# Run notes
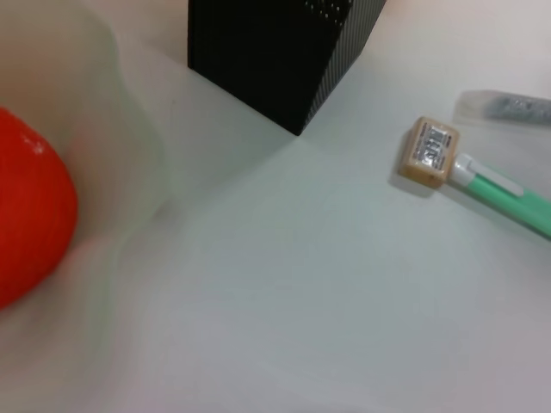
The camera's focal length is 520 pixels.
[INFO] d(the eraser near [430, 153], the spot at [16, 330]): 21 centimeters
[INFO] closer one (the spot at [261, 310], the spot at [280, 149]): the spot at [261, 310]
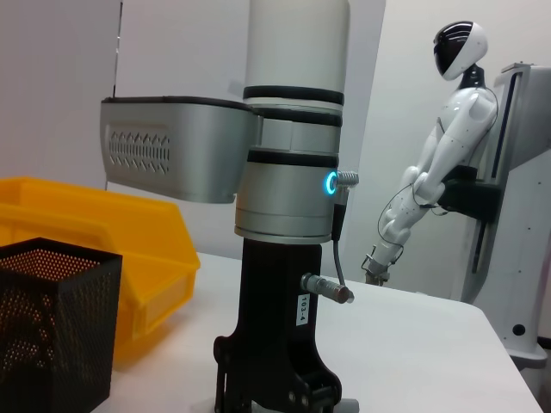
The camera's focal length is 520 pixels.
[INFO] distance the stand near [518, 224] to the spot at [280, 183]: 178 centimeters
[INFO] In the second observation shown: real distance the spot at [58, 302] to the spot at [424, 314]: 49 centimeters
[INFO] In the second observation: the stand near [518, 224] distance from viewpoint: 184 centimeters
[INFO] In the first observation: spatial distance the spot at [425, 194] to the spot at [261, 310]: 11 centimeters
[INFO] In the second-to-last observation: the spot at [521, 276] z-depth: 26 centimeters
